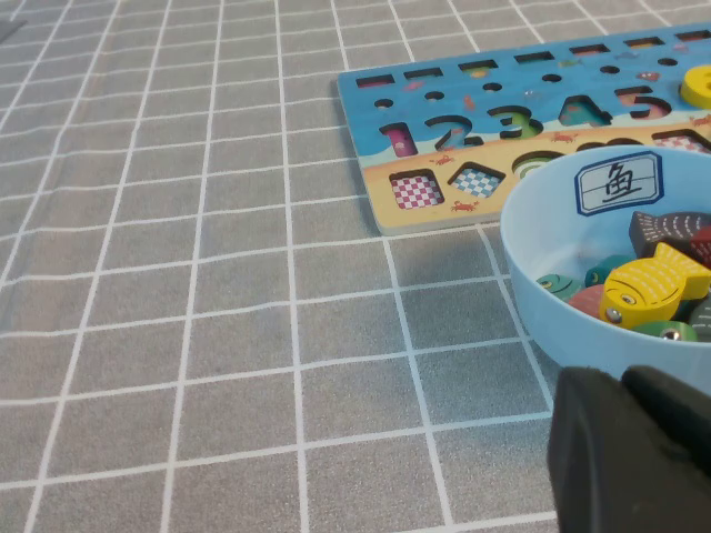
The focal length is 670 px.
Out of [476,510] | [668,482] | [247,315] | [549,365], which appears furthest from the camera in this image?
[247,315]

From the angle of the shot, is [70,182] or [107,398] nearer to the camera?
[107,398]

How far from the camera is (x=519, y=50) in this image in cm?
49.0

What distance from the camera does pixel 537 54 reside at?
0.48 meters

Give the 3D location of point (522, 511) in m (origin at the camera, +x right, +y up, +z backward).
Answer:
(0.057, -0.082, -0.234)

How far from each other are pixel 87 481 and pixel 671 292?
0.755 feet

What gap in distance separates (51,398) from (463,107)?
29.6 centimetres

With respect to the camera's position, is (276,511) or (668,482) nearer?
(668,482)

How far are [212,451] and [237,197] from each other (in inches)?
6.74

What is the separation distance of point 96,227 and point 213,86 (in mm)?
170

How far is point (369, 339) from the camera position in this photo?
300 millimetres

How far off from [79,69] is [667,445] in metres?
0.56

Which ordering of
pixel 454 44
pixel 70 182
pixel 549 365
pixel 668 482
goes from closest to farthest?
pixel 668 482
pixel 549 365
pixel 70 182
pixel 454 44

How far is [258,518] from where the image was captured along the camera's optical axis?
9.50 inches

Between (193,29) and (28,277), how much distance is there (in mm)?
317

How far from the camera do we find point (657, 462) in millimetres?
79

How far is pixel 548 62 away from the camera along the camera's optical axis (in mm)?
473

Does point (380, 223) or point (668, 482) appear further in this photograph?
point (380, 223)

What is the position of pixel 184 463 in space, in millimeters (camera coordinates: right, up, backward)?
(-66, -73, -261)

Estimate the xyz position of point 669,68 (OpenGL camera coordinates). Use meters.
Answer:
(0.206, 0.136, -0.451)

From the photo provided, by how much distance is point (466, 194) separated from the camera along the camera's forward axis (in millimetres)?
367

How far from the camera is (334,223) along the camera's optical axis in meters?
0.36

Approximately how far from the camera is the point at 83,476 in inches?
10.27
